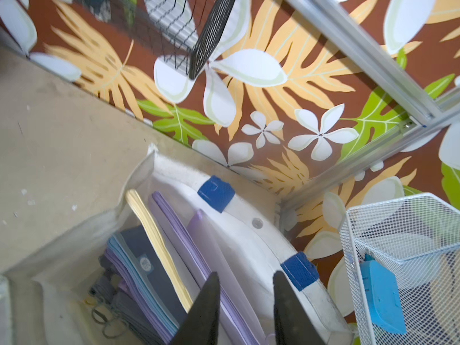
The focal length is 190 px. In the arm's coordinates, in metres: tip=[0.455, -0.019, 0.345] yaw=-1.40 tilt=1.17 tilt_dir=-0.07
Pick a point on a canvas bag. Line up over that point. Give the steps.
Canvas bag: at (37, 276)
Spot straight below the gripper: (187, 301)
Offset right in the picture: about -0.109 m
Offset up in the picture: about 0.009 m
Picture right, in the arm's axes = (cos(yaw), sin(yaw)) = (cos(-1.40), sin(-1.40)) = (0.170, -0.985)
Picture up, in the arm's axes = (-sin(yaw), cos(yaw)) = (0.985, 0.170)
Move = offset right * picture right + offset up * picture up = -0.109 * (0.170, -0.985) + 0.009 * (0.985, 0.170) = (-0.010, 0.109) m
Goal = tip + move = (0.455, -0.019) + (-0.010, 0.109) = (0.445, 0.090) m
Length of the move = sqrt((-0.010)^2 + 0.109^2) = 0.109 m
Lined up before the move (within 0.02 m)? 0.109 >= 0.02, so no
